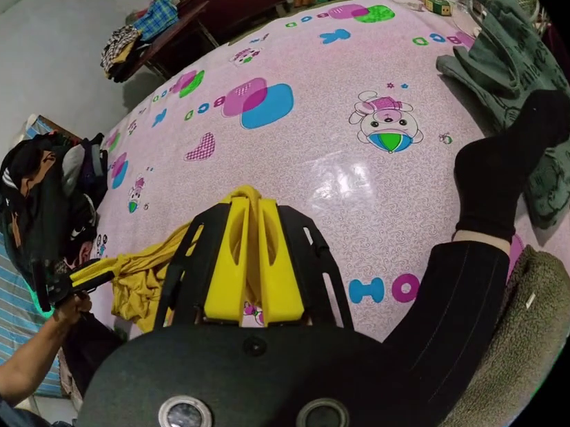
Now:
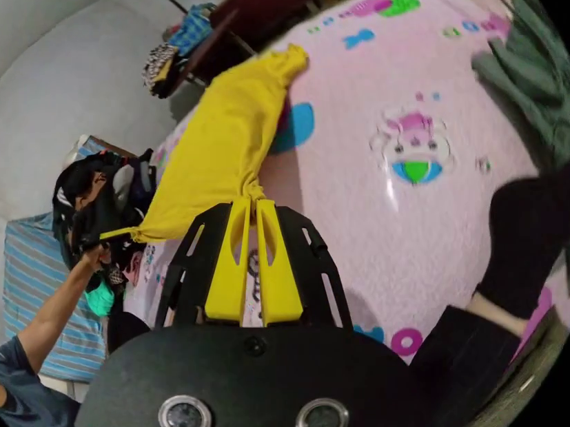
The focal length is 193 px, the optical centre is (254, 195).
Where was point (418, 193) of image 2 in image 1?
[394, 158]
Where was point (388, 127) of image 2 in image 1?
[364, 106]
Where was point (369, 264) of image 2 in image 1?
[357, 219]
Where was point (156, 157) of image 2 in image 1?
[108, 141]
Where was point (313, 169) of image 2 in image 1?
[294, 139]
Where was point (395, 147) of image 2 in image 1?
[371, 122]
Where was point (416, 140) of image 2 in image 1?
[389, 118]
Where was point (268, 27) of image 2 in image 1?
[234, 23]
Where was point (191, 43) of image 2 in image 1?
[154, 30]
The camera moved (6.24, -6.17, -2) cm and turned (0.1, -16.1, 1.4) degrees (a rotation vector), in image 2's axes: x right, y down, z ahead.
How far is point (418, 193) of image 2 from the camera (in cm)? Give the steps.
In image 1: (394, 158)
Lens distortion: too large to triangulate
Depth by eye ≈ 20.8 cm
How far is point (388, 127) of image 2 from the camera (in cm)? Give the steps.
In image 1: (364, 106)
Lens distortion: too large to triangulate
Depth by eye ≈ 26.6 cm
